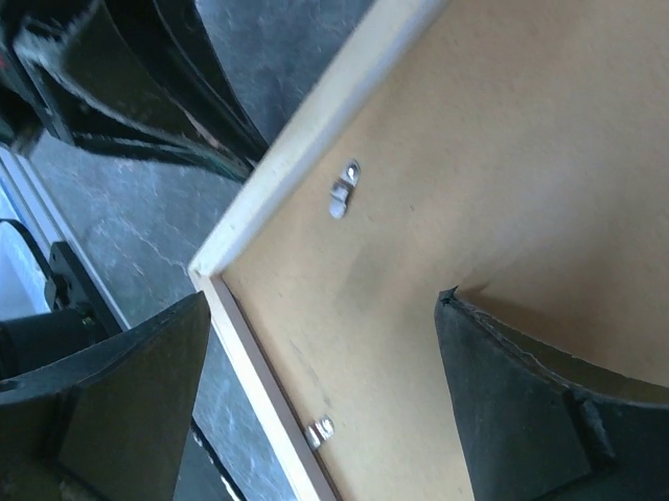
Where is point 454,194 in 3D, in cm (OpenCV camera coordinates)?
(4.0, -1.9, 15.1)

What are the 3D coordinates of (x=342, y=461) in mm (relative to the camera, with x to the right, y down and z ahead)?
(3, 92, 195)

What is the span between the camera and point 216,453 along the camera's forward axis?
277 mm

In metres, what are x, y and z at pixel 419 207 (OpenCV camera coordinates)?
(0.030, -0.015, 0.160)

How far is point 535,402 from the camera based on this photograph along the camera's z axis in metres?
0.079

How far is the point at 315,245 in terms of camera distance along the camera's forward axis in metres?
0.194

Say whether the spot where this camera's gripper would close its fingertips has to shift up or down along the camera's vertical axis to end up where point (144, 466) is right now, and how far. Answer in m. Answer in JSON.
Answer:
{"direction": "down", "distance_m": 0.028}

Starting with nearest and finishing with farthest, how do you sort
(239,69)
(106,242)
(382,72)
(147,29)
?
1. (147,29)
2. (382,72)
3. (239,69)
4. (106,242)

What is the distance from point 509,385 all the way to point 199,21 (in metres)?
0.146

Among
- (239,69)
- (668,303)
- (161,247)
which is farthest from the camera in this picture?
(161,247)

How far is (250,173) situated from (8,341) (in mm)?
234

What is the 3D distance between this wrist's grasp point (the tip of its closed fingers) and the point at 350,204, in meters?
0.048

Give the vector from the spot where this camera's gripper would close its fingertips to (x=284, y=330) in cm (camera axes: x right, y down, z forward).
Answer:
(-1.9, 2.0, 6.1)

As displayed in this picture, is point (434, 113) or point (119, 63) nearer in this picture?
point (119, 63)

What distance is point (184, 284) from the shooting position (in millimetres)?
282

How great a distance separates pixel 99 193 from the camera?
0.348 m

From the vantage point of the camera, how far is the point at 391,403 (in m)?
0.175

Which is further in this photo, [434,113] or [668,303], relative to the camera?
[434,113]

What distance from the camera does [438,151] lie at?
15.4cm

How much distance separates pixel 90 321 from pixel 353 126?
0.282 meters

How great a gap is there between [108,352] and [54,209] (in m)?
0.387

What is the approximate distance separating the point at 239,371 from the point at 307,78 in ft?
0.465

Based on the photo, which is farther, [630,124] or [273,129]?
[273,129]

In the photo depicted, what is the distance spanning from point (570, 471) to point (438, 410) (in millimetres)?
97

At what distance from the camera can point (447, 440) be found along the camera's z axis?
161 millimetres

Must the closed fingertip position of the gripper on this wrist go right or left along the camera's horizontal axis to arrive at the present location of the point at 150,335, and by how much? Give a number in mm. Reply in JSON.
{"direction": "left", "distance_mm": 38}

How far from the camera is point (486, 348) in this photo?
0.335ft
